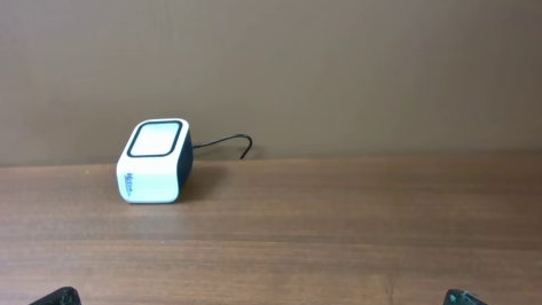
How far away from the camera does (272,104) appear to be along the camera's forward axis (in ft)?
1.989

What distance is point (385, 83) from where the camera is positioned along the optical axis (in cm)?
57.4

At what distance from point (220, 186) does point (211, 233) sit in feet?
0.392

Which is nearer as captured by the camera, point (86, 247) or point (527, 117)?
point (86, 247)

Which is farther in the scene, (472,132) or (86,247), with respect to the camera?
(472,132)

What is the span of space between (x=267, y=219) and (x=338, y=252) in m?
0.105

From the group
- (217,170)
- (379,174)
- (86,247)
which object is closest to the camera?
(86,247)

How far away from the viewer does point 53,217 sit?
0.506 meters

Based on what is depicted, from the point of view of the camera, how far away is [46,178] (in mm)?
629

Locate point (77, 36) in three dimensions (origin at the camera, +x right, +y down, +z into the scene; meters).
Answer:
(-0.309, -0.185, 0.591)

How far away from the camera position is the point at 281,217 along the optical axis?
0.465m

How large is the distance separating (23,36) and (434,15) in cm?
63.5

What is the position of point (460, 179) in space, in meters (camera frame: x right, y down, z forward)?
(0.263, 0.038, 0.521)

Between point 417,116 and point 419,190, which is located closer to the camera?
point 419,190

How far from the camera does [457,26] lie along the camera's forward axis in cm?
53.2

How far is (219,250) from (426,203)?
0.870 feet

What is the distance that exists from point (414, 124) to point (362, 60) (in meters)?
0.134

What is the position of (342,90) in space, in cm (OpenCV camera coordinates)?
(11.0, -9.6, 58.6)

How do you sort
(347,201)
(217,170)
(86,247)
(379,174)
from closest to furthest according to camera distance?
(86,247) → (347,201) → (379,174) → (217,170)

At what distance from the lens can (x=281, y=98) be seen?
0.600 m

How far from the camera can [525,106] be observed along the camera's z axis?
56.8 centimetres

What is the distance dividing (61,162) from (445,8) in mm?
694

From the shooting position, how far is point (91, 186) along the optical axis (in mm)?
587
